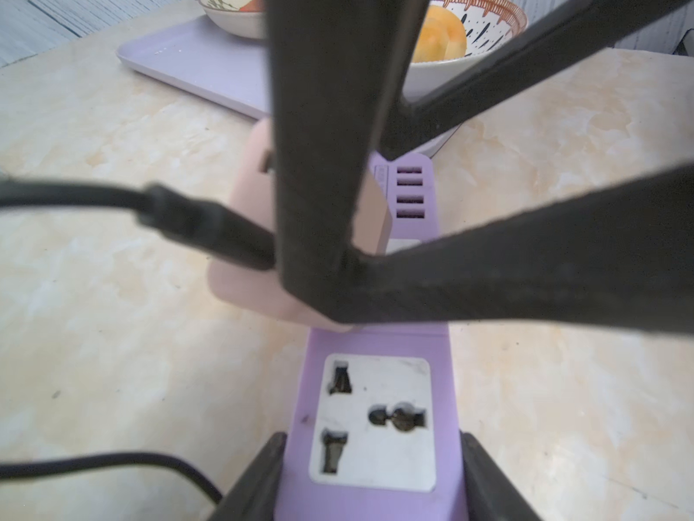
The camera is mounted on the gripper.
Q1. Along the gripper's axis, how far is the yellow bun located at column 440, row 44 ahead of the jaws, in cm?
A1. 20.4 cm

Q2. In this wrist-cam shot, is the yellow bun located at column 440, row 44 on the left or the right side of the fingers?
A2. Right

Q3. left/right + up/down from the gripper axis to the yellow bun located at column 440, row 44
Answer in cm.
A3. Right: 6.3 cm / up: 12.9 cm

